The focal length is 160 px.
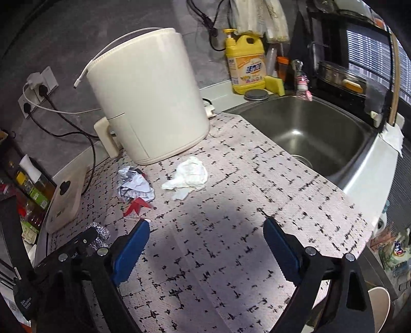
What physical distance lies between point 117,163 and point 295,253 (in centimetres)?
44.4

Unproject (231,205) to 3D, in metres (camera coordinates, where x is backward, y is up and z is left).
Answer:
(-0.225, -0.043, -0.038)

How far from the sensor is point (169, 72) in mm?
217

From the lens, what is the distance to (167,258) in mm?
190

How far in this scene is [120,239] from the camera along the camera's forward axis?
0.081 metres

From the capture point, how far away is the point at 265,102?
17.03 inches

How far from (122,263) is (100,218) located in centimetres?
27.0

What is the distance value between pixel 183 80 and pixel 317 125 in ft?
1.493

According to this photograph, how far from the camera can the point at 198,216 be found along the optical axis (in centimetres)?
22.6

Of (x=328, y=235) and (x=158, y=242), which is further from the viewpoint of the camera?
(x=158, y=242)

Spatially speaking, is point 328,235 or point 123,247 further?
point 328,235

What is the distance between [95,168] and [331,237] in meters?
0.592

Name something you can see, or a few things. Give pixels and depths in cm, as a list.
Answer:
- paper (134, 185): 24.6 cm
- yellow detergent bottle (246, 66): 41.4 cm
- foil ball (99, 231): 19.3 cm
- steel sink (313, 133): 44.5 cm

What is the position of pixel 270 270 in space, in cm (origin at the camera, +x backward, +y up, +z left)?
(-14.9, -11.0, -7.6)

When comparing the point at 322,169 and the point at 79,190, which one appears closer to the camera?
the point at 79,190

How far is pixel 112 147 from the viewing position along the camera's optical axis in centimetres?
35.2

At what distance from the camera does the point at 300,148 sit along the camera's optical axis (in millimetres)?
489

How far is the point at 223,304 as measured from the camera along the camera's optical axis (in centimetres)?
13.4
